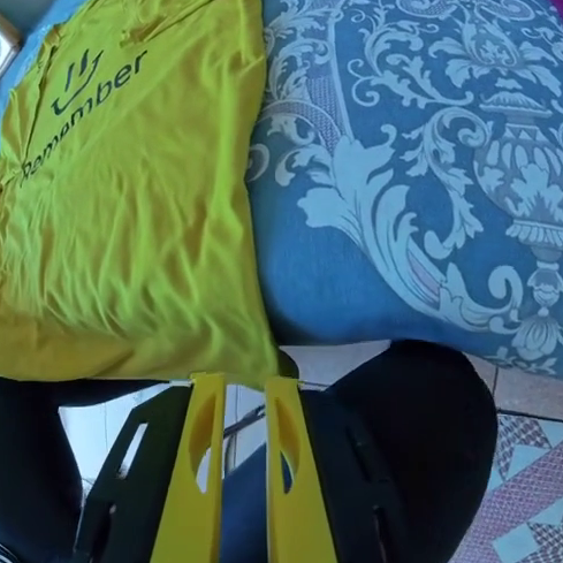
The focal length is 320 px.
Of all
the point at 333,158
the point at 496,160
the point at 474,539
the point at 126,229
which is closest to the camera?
the point at 496,160

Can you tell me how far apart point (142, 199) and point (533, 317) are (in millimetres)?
403

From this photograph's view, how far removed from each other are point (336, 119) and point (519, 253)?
187 mm

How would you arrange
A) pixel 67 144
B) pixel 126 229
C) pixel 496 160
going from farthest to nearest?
pixel 67 144
pixel 126 229
pixel 496 160

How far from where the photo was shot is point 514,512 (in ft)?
2.244

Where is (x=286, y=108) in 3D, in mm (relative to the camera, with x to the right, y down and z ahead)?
(8, -175, 316)

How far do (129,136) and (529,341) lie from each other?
498 millimetres

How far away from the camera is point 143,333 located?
1.309 ft

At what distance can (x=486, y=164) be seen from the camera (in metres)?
0.226

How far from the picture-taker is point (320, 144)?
0.288 meters

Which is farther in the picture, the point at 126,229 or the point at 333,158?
the point at 126,229

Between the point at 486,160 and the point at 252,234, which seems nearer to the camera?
the point at 486,160

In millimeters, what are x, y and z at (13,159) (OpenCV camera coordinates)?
(-669, -383, 667)

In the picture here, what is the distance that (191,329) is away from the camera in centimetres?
35.1

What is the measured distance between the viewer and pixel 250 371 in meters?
0.356

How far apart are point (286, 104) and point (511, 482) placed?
42.93 inches

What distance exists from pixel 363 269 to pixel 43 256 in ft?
1.700

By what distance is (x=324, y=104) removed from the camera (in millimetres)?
297

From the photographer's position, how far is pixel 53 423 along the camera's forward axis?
50.5 centimetres

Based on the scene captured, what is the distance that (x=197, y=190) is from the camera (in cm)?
33.3

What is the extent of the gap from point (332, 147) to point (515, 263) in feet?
0.562

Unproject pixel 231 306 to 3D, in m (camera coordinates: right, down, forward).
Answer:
(-0.046, 0.023, 0.301)
